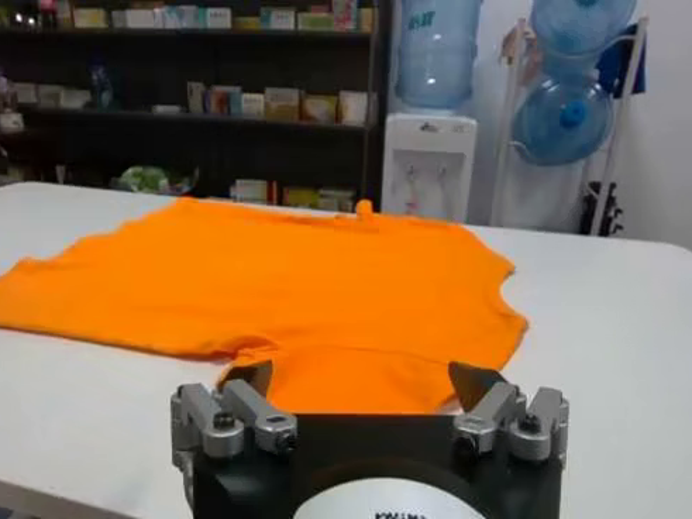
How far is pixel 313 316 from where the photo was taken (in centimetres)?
44.6

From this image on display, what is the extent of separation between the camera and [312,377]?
0.344m

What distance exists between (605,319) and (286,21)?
5.323 ft

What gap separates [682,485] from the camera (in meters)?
0.277

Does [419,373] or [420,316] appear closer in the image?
[419,373]

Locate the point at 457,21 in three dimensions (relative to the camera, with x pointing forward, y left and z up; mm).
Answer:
(1443, -347, 741)

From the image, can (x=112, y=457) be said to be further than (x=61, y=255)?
No

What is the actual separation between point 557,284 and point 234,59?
1.780 metres

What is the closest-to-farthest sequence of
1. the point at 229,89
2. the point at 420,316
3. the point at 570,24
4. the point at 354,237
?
1. the point at 420,316
2. the point at 354,237
3. the point at 570,24
4. the point at 229,89

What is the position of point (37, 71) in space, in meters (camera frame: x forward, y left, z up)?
(2.139, 1.455, 0.886)

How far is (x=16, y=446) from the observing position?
0.930 feet

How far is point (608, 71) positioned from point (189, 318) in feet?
4.984

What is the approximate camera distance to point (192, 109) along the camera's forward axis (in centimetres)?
200.2

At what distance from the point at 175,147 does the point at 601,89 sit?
5.613ft

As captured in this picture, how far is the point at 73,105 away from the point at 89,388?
210.0 cm

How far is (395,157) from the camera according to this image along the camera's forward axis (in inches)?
61.65

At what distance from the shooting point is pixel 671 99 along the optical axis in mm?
1677

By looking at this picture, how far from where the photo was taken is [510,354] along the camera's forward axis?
0.395m

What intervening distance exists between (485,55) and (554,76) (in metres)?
0.348

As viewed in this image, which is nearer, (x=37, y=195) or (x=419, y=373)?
(x=419, y=373)

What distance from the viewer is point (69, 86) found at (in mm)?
2112

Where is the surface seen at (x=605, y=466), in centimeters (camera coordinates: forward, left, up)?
(28.9, -16.3, -12.9)

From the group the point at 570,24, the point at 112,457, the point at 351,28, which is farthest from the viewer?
the point at 351,28
